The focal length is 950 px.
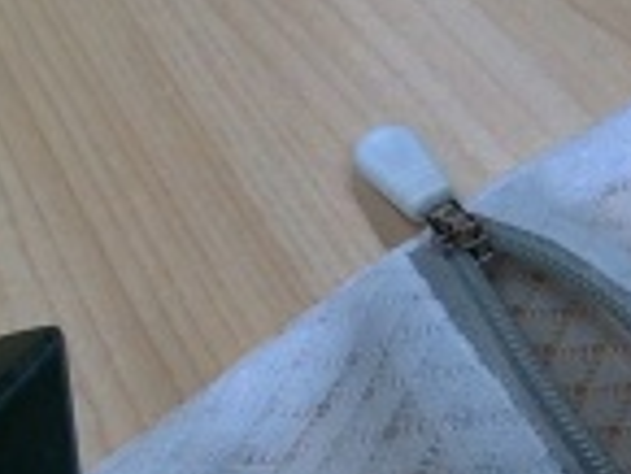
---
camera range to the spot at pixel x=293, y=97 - 154 mm
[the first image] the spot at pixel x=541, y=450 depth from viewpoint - 118 mm
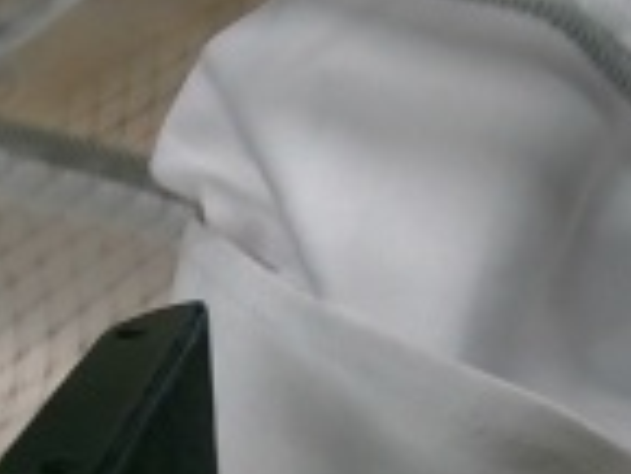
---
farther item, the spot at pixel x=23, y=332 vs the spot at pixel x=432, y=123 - the spot at pixel x=23, y=332
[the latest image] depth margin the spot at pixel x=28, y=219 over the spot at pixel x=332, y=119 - 61 mm
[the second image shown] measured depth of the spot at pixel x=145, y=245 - 196 mm
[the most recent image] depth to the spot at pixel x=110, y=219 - 198 mm
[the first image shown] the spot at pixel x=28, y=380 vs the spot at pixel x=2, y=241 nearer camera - the spot at pixel x=28, y=380
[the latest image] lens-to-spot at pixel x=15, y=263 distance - 199 mm
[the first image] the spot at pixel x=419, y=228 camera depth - 141 mm
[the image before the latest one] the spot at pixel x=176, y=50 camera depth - 160 mm
